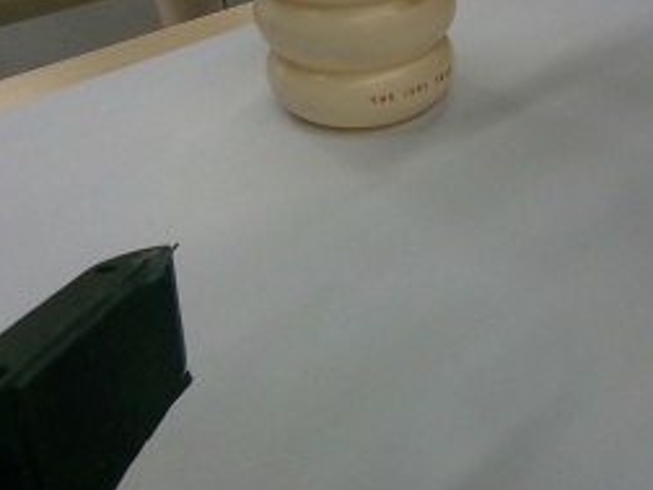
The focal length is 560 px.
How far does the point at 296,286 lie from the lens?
0.22m

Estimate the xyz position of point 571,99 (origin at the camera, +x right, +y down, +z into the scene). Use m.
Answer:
(0.137, -0.081, 0.297)

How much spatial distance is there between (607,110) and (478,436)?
0.20m

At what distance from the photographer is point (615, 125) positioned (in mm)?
274

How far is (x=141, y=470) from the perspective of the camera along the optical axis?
0.581 ft

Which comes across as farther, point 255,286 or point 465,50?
point 465,50

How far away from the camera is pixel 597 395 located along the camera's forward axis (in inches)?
6.74

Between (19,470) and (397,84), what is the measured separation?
0.24 m

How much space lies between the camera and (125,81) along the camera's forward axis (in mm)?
361

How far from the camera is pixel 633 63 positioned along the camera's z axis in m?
0.32

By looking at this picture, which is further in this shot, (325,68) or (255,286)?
(325,68)

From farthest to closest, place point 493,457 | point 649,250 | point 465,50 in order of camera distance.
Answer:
point 465,50
point 649,250
point 493,457

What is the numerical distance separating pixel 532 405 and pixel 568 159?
13.7 centimetres

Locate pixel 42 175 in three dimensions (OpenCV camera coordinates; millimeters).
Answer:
(-138, -35, 297)

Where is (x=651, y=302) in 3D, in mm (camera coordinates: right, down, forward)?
(120, 21, 194)

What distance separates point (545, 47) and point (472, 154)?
0.425 feet

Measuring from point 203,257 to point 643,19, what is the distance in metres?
0.34

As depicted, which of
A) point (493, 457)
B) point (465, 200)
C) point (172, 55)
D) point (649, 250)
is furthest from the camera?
point (172, 55)

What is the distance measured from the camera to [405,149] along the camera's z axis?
10.96 inches

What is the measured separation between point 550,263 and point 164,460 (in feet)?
0.50

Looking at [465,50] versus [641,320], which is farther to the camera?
[465,50]

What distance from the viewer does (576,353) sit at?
7.22 inches

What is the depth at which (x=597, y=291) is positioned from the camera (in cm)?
20.0
